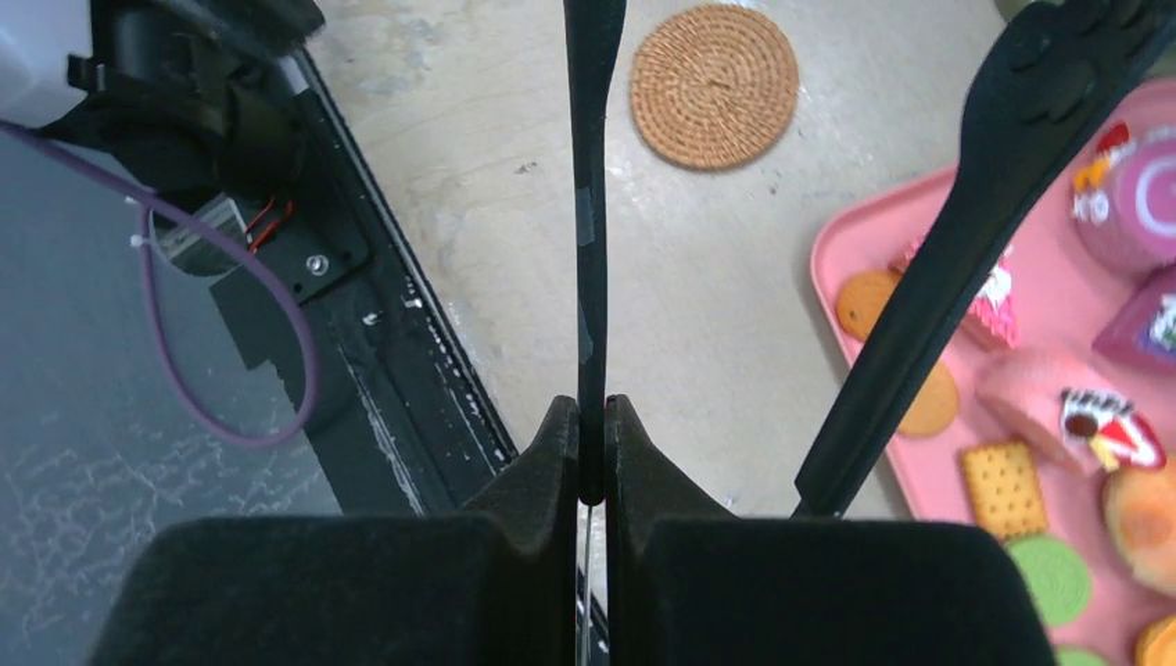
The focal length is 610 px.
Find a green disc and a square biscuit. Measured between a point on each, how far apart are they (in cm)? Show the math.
Green disc: at (1047, 577), depth ≈ 30.2 cm
Square biscuit: at (1001, 486), depth ≈ 30.7 cm
Offset across the image ≈ 4.9 cm
Depth offset = 30.7 - 30.2 = 0.5 cm
Straight-line distance = √(offset across the image² + depth offset²) = √(4.9² + 0.5²) = 4.9 cm
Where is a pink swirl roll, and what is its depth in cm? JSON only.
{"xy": [1137, 208], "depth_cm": 28.0}
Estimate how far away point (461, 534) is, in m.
0.038
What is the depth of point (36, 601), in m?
0.420
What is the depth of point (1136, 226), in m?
0.280
